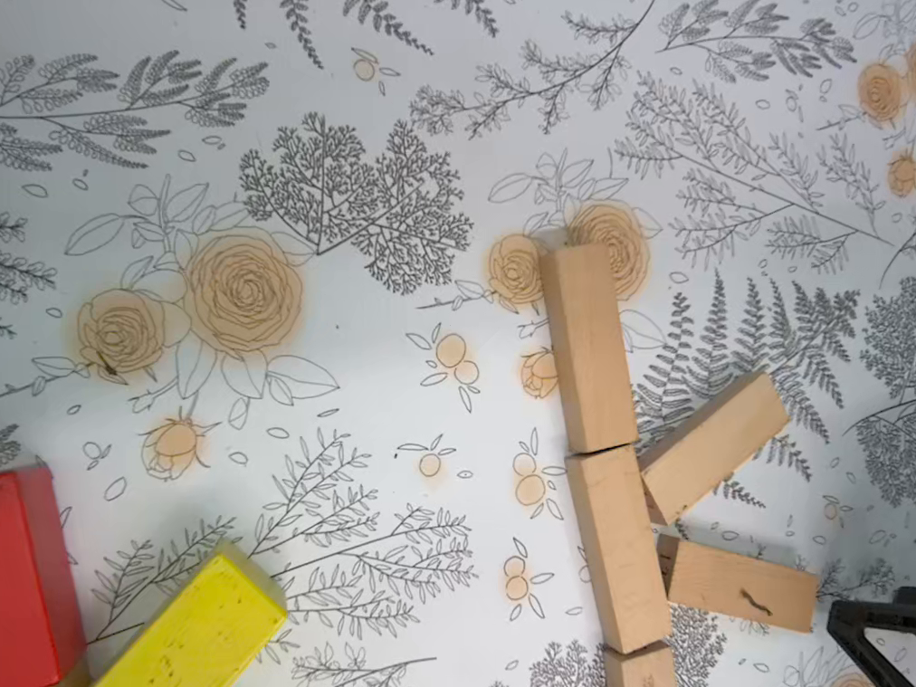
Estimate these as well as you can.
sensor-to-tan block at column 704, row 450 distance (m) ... 0.253
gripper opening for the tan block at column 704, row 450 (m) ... 0.028
